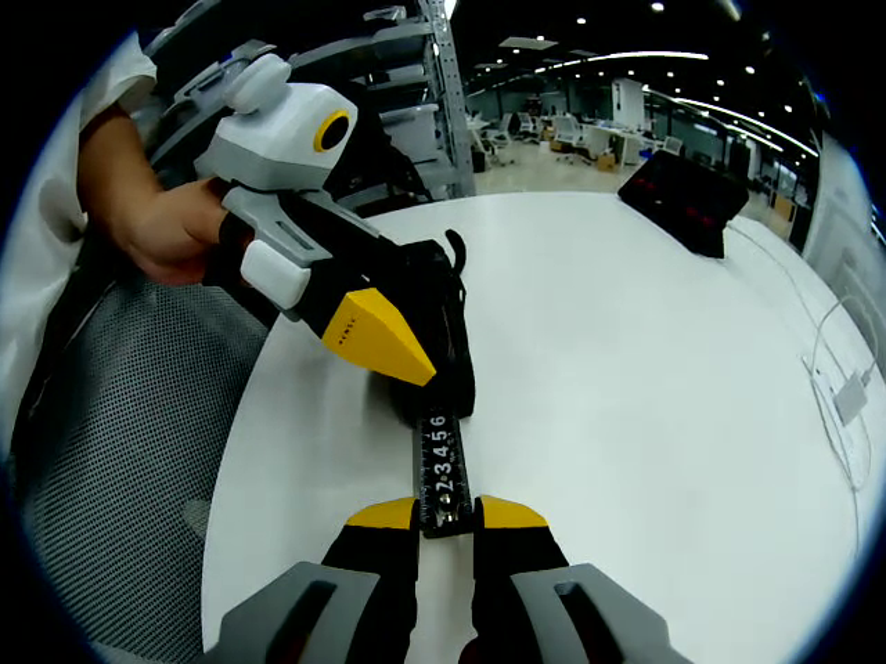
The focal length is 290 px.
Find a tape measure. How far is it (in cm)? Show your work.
Location: (440, 473)
Edge pixels: (416, 474), (466, 469)
Apparent size = √((466 − 416)² + (474 − 469)²) = 50 px
Actual size ≈ 2.2 cm
Depth = focal length × actual size ÷ apparent size = 290 × 2.2 ÷ 50 = 12.8 cm
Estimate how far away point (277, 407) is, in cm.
19.3
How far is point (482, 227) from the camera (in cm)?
34.6
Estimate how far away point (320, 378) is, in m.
0.209
